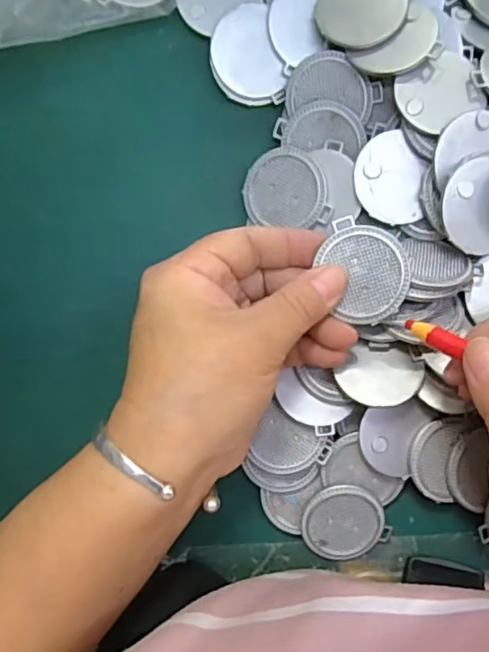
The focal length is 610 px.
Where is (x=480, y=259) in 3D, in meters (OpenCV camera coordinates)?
(0.106, -0.030, 0.266)

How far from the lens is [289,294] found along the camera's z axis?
241mm

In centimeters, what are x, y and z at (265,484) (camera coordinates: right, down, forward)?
(1.1, 7.6, 28.9)

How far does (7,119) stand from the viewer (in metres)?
0.317

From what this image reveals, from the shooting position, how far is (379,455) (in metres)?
0.272

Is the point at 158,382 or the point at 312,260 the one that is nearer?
the point at 158,382

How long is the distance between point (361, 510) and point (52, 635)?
0.465 ft

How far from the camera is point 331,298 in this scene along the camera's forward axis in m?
0.249

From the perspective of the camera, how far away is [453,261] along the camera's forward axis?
0.266 metres

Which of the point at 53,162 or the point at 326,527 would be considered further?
the point at 53,162

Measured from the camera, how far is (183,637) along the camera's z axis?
0.688 feet

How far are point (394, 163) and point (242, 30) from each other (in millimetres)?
95

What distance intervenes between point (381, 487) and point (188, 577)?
105 millimetres

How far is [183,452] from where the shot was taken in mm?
221

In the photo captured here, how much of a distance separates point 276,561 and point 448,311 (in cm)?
14.8

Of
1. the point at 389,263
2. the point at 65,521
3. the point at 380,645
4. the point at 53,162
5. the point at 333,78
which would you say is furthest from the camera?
the point at 53,162

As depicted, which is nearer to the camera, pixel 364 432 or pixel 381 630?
pixel 381 630

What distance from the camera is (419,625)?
205 mm

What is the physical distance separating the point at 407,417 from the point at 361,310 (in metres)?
0.059

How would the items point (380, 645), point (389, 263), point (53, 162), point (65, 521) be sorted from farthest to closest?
point (53, 162) → point (389, 263) → point (65, 521) → point (380, 645)

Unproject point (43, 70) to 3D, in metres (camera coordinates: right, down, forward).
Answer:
(-0.098, -0.126, 0.318)

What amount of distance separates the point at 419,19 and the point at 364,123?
0.048m

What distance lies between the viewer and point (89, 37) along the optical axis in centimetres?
31.5
